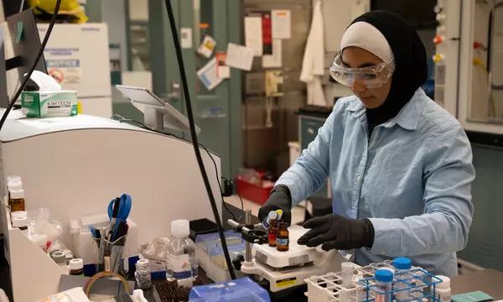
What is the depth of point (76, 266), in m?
1.28
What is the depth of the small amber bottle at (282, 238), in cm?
122.6
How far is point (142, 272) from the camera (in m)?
1.34
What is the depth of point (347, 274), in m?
1.05
